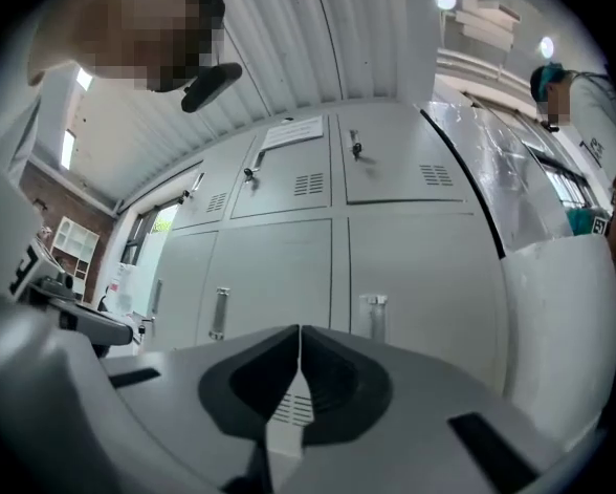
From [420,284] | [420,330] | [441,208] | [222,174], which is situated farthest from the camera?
[222,174]

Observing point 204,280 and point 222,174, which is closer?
point 204,280

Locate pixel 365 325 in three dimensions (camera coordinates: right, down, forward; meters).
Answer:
(0.087, 0.119, 0.218)

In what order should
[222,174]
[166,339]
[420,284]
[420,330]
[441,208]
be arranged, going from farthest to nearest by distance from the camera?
1. [222,174]
2. [166,339]
3. [441,208]
4. [420,284]
5. [420,330]

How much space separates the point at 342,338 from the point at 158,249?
267.2cm

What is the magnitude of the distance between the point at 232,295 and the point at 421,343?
34.6 centimetres

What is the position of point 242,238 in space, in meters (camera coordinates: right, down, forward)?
(-0.150, -0.019, 0.343)

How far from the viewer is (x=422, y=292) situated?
21.2 centimetres

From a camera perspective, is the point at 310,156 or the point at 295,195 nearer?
the point at 295,195

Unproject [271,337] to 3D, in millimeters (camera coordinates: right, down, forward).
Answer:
(-23, 58, 92)

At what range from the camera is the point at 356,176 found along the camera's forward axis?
0.323m

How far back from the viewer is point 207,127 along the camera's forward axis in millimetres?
1371

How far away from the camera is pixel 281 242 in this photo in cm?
31.1

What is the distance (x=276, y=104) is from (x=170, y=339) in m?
1.896

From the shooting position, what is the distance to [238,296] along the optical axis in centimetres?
29.1

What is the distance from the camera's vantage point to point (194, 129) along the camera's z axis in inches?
53.62

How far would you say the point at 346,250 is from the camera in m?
0.271

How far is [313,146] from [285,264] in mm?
348

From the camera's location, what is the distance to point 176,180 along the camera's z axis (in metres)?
1.726

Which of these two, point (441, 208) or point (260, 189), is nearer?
point (441, 208)

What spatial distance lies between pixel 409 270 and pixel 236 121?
2051 mm

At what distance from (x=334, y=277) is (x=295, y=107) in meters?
1.758

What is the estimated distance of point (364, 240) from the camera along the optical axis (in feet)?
0.880
